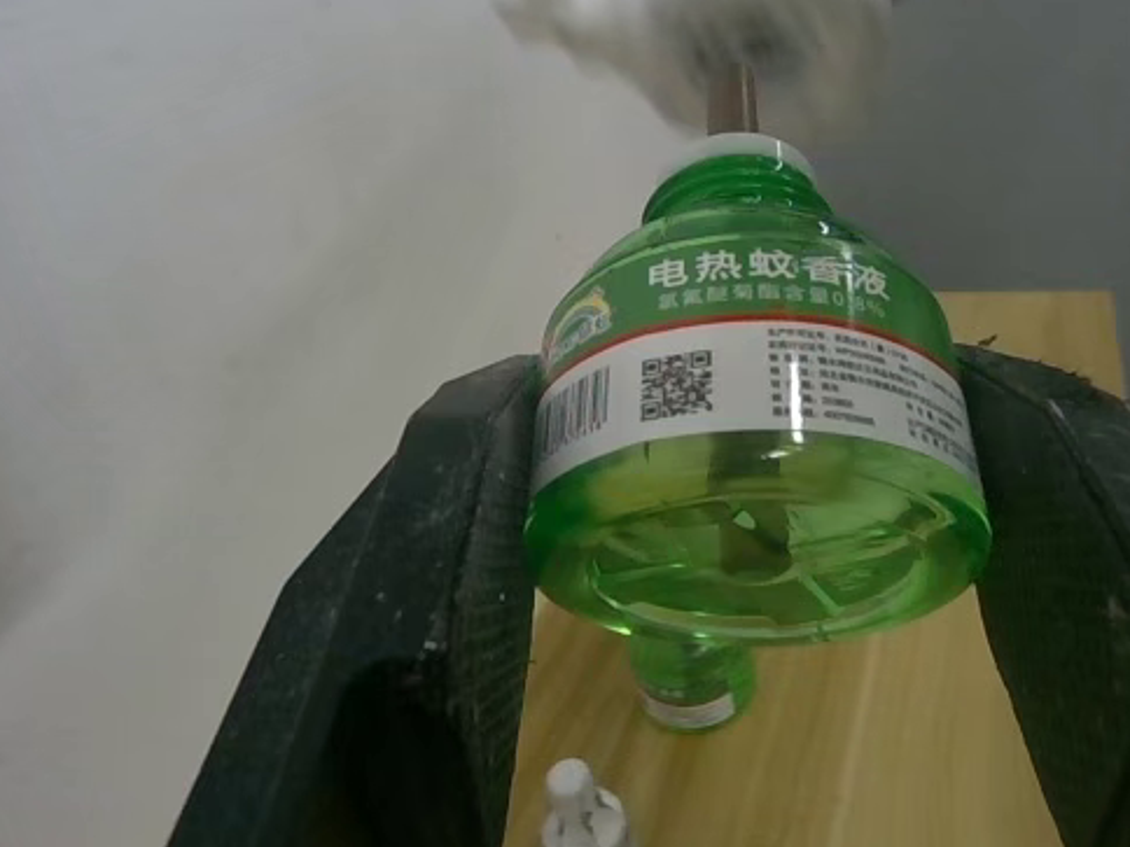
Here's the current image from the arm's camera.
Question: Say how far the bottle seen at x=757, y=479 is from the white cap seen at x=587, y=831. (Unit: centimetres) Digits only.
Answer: 27.9

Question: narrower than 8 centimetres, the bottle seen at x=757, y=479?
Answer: yes

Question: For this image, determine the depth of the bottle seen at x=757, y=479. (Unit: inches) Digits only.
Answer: 2.8

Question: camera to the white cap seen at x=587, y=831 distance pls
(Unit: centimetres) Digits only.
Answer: 29.9

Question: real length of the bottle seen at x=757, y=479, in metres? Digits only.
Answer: 0.055

